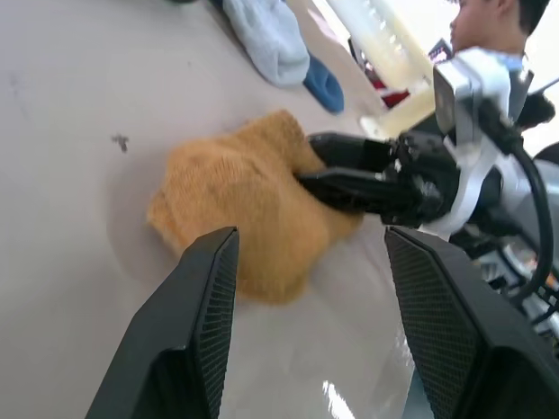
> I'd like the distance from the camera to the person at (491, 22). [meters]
Roughly 0.821m from the viewpoint.
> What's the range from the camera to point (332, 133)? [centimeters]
Maybe 25.2cm.
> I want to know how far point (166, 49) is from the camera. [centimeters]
It's roughly 20.5cm from the lens.
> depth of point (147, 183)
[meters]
Point (147, 183) sits about 0.140m away.
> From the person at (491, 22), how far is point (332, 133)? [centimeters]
Somewhere around 82.8cm.
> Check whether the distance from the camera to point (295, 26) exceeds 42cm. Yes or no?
No.
